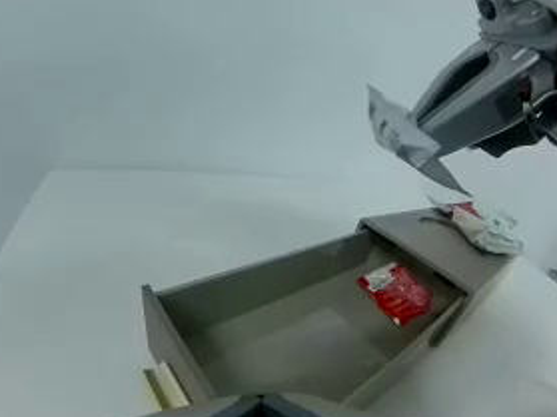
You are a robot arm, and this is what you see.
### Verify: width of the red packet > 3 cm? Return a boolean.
True

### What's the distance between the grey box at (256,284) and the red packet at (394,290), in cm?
About 13.4 cm.

